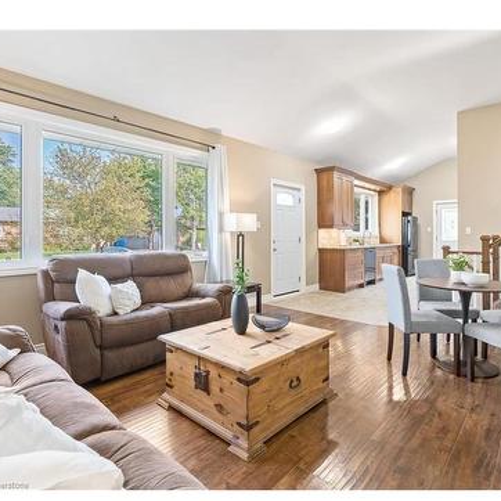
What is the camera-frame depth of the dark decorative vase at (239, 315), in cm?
233.8
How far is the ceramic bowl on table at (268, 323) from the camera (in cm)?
244.1
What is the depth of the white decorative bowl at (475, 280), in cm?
275.4
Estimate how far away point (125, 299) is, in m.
3.15
